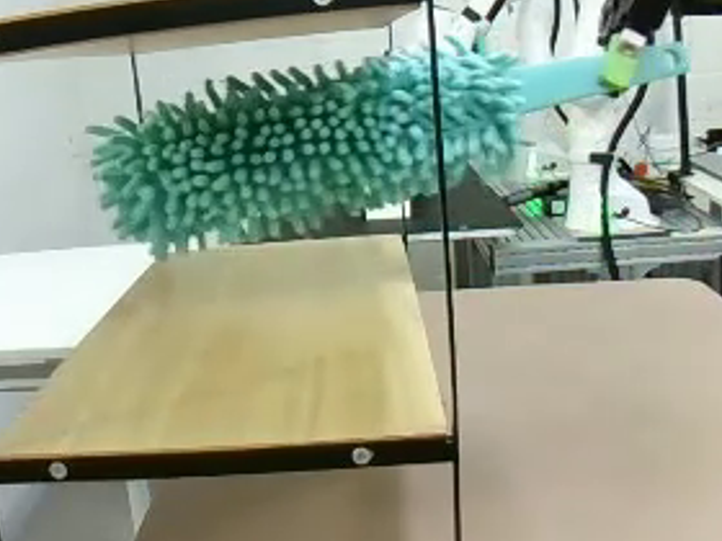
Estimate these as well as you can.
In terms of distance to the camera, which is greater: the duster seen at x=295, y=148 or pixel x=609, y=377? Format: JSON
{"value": "pixel x=609, y=377"}
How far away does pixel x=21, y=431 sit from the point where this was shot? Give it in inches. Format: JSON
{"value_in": 15.5}
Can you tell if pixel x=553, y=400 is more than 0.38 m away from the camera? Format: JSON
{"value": true}
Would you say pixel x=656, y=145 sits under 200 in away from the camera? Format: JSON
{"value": true}
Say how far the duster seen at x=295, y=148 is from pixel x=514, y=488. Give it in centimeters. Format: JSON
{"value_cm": 28.8}
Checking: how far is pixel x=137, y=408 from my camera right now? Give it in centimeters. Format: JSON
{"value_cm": 41.4}
